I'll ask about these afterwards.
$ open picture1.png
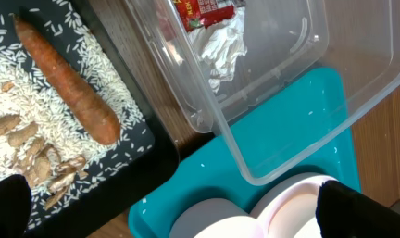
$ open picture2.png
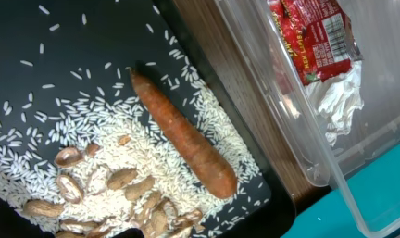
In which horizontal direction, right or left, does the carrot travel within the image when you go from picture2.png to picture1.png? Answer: Left
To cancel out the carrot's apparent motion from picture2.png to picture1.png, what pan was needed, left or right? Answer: Left
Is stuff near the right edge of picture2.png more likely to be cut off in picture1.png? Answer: No
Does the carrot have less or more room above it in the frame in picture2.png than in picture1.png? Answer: More
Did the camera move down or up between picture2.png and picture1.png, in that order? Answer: Down
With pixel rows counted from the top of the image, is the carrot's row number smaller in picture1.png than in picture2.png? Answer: Yes
